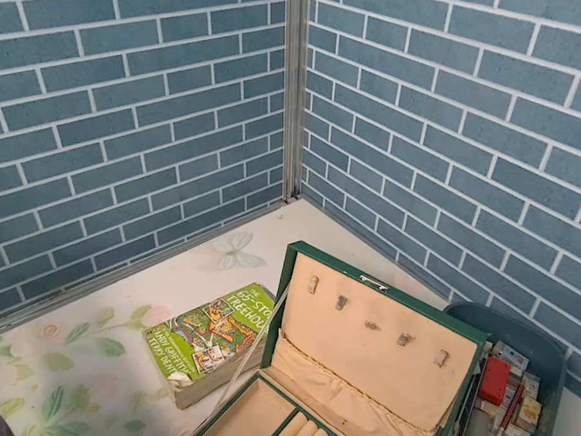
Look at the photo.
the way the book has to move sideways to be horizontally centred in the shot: right.
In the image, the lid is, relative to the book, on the right.
